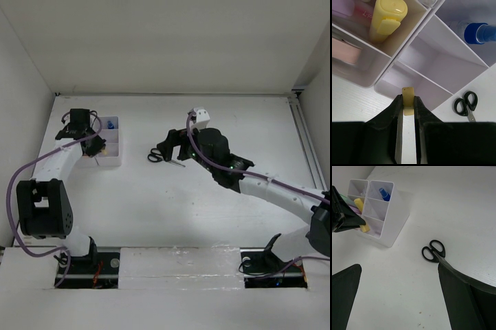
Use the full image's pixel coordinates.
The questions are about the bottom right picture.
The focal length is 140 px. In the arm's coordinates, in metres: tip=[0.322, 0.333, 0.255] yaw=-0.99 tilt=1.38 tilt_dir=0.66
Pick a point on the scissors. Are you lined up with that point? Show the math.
Scissors: pixel (433, 250)
Going straight down, the gripper lands at: (436, 296)
Offset right in the picture ≈ 0.008 m, ignoring height (the point only appears left of the landing spot because of the viewpoint)
Offset up in the picture ≈ 0.122 m
Picture right, in the arm's axes = (cos(yaw), sin(yaw)) = (cos(-0.99), sin(-0.99)) = (0.549, -0.836)
Picture up, in the arm's axes = (-sin(yaw), cos(yaw)) = (0.836, 0.549)
Move = offset right × picture right + offset up × picture up = 0.008 × (0.549, -0.836) + 0.122 × (0.836, 0.549) = (0.106, 0.060) m
Goal = tip + move = (0.322, 0.333) + (0.106, 0.060) = (0.428, 0.393) m
Distance to move = √(0.106² + 0.060²) = 0.122 m
Lined up (within 0.02 m)? 0.122 ≥ 0.02, so no
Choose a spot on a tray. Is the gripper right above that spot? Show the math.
Tray: pixel (393, 224)
Going straight down, the gripper lands at: (436, 296)
Offset right in the picture ≈ -0.094 m
Offset up in the picture ≈ 0.208 m
Picture right, in the arm's axes = (cos(yaw), sin(yaw)) = (cos(-0.99), sin(-0.99)) = (0.549, -0.836)
Picture up, in the arm's axes = (-sin(yaw), cos(yaw)) = (0.836, 0.549)
Move = offset right × picture right + offset up × picture up = -0.094 × (0.549, -0.836) + 0.208 × (0.836, 0.549) = (0.122, 0.193) m
Goal = tip + move = (0.322, 0.333) + (0.122, 0.193) = (0.444, 0.526) m
Distance to move = √(0.122² + 0.193²) = 0.228 m
Lined up (within 0.02 m)? 0.228 ≥ 0.02, so no
